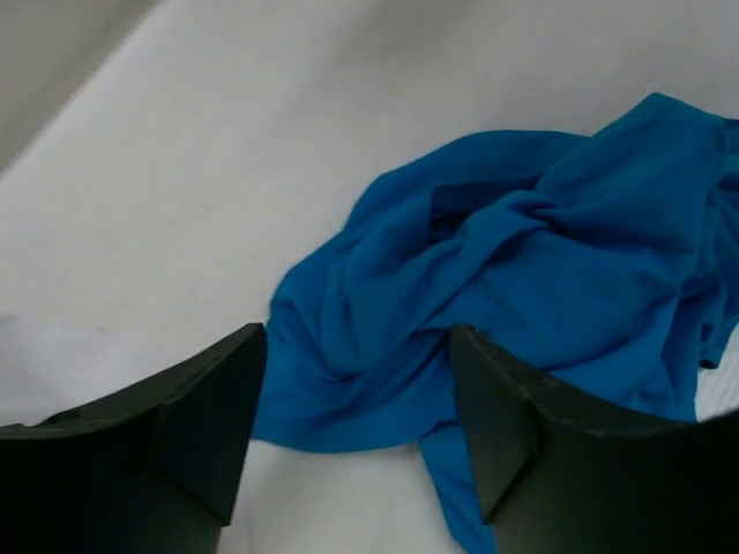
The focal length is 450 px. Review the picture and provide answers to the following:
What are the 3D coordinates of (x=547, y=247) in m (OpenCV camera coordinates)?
(0.086, -0.018, 0.221)

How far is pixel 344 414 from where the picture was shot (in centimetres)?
28.3

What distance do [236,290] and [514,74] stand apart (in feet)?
0.915

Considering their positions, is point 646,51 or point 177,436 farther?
point 646,51

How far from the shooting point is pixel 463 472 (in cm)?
24.5

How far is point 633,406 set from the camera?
21.5 centimetres

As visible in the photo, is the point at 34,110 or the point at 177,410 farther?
the point at 34,110

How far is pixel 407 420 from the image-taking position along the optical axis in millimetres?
264

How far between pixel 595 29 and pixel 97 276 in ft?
1.502

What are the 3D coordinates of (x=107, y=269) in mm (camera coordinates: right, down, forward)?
(-225, -12, 381)

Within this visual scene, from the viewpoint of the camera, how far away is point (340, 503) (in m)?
0.280

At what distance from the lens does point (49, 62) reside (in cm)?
47.2

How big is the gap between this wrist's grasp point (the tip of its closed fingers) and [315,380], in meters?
0.152

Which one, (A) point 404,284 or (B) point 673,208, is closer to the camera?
(B) point 673,208

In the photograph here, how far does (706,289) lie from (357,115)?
0.278 meters

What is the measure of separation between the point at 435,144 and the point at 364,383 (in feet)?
0.636

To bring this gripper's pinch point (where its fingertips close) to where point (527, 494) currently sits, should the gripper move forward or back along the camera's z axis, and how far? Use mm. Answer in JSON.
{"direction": "back", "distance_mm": 72}

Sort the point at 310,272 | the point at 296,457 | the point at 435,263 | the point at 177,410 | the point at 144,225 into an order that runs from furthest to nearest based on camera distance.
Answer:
the point at 144,225 > the point at 310,272 > the point at 296,457 > the point at 435,263 > the point at 177,410

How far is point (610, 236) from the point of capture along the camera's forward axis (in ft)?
0.692

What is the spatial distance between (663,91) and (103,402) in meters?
0.394

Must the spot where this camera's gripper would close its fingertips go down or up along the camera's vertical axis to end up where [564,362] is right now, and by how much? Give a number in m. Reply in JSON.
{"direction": "down", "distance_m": 0.021}

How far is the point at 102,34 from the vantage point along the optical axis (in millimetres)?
496

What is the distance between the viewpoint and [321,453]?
0.284 m

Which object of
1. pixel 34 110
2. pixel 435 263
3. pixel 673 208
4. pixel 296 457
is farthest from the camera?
pixel 34 110

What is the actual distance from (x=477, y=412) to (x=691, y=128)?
6.88 inches

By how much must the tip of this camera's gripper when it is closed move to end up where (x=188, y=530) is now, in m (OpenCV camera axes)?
(-0.031, 0.033, -0.061)

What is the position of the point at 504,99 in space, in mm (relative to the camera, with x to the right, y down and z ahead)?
(103, -145, 354)
